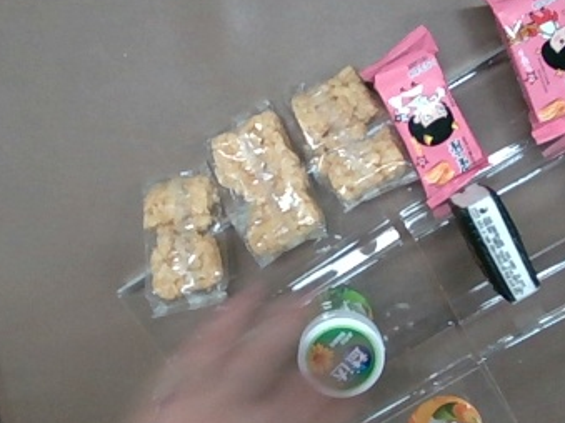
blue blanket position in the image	not found
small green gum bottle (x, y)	(342, 342)
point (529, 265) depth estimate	414 mm
